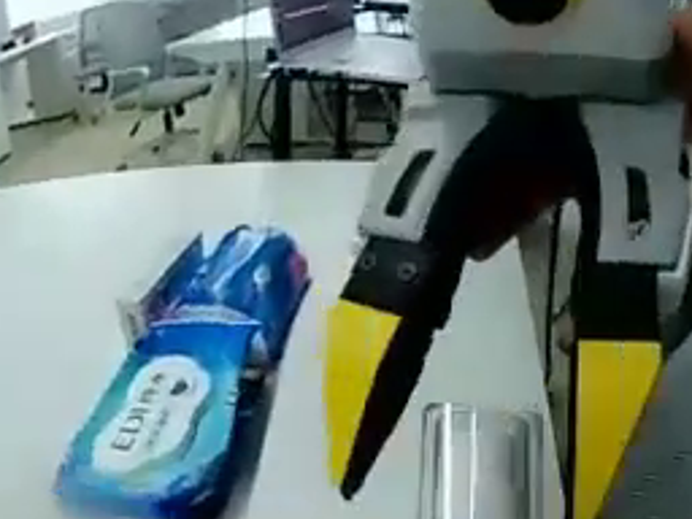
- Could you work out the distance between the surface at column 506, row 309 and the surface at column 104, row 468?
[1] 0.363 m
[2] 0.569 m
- [1] 0.363 m
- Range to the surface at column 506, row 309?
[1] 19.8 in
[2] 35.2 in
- [1] 19.8 in
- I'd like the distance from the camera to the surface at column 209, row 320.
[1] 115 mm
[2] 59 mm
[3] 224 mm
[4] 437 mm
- [4] 437 mm
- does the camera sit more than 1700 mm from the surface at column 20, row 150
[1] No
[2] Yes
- [2] Yes
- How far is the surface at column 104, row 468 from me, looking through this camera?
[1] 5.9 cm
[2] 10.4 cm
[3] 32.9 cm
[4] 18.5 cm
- [3] 32.9 cm
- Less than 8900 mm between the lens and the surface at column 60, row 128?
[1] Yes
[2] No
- [1] Yes
